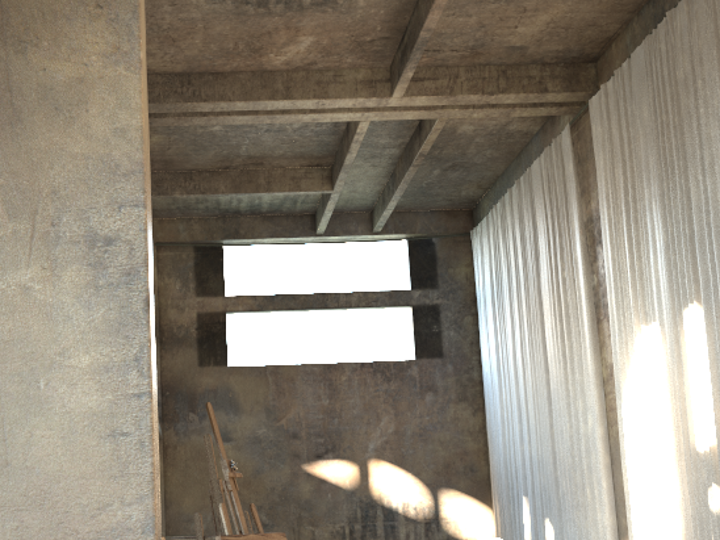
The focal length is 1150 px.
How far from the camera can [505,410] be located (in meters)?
26.3

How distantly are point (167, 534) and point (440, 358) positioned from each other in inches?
317

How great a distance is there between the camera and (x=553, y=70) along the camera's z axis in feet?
68.2

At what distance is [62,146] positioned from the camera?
477cm

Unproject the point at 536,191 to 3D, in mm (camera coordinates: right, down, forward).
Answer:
(3510, -1552, 23849)

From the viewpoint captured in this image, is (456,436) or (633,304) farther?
(456,436)

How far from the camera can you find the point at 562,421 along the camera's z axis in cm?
2247

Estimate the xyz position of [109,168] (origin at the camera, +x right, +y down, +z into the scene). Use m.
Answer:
(-1.04, -0.42, 4.78)

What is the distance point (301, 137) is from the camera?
23523 mm

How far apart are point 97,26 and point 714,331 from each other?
12.8 meters

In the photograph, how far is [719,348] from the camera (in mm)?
15912

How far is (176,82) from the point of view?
19810mm

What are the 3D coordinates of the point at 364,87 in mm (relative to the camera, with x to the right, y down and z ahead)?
(55, -3121, 20245)

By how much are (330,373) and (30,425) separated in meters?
24.2

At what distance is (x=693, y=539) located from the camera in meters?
16.9

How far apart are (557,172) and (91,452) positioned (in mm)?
18725

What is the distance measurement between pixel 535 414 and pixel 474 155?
572 cm

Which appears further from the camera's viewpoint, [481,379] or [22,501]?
[481,379]

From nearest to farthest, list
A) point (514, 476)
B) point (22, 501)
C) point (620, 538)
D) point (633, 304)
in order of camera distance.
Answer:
point (22, 501), point (633, 304), point (620, 538), point (514, 476)

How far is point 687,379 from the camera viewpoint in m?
17.0

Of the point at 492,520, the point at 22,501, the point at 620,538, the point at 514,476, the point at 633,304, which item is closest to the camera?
the point at 22,501

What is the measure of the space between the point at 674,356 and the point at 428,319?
40.6 ft

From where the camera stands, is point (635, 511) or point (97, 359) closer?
point (97, 359)
